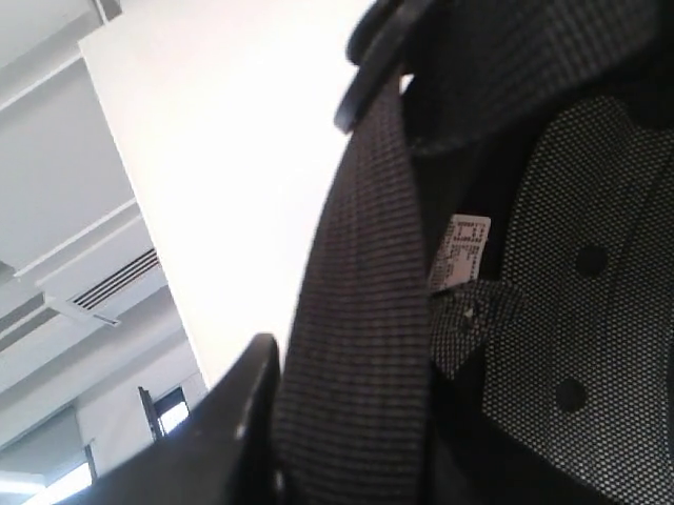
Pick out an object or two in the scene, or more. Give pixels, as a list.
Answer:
- matte black helmet (590,264)

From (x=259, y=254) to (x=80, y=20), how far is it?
1476 mm

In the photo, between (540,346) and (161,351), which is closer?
(540,346)

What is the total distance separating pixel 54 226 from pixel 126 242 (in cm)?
41.0

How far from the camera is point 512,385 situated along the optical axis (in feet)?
0.606

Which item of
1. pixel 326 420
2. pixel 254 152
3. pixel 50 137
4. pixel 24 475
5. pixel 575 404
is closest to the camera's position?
pixel 326 420

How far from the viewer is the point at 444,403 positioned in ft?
0.284

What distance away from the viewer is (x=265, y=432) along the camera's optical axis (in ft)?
0.286

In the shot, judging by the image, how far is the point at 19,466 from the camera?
395.8 centimetres

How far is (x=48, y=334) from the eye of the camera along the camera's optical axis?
10.852ft

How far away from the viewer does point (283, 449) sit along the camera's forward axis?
0.265 ft

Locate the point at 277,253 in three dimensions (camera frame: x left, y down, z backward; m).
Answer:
(0.128, 0.049, -1.143)

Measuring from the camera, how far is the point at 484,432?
0.256 feet

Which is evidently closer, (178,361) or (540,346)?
(540,346)

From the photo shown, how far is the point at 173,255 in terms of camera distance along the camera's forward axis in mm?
1375

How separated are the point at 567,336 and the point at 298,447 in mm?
139

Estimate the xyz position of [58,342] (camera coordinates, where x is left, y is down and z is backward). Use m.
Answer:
(1.820, 0.733, -3.442)

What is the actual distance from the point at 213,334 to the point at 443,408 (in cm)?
115.4
